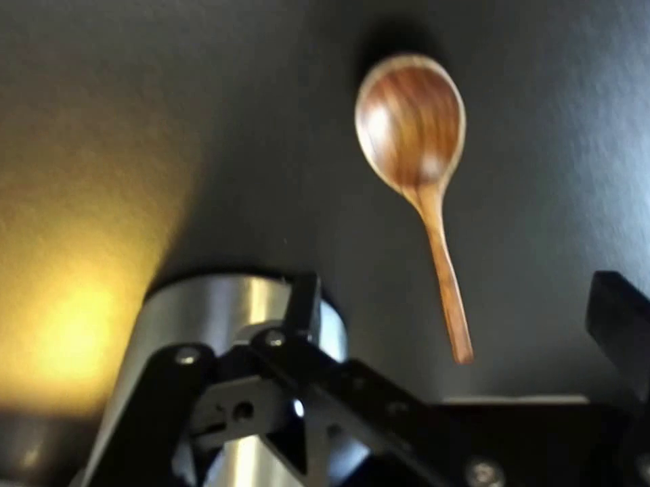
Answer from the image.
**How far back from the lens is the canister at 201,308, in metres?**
0.268 m

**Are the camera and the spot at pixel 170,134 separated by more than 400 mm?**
no

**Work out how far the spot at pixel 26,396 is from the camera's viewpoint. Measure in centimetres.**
38.8 cm

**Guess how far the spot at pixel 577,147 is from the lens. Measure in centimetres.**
21.0 cm

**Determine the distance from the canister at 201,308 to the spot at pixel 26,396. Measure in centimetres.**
21.1 cm

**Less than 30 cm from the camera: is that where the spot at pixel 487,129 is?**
yes

